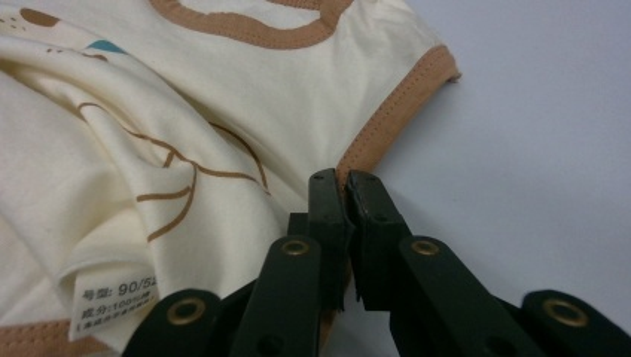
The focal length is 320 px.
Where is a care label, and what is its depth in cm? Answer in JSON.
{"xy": [115, 289], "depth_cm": 9.4}
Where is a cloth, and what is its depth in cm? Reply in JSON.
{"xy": [180, 104], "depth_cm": 11.9}
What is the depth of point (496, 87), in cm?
13.1
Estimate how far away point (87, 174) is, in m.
0.109
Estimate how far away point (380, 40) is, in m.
0.126
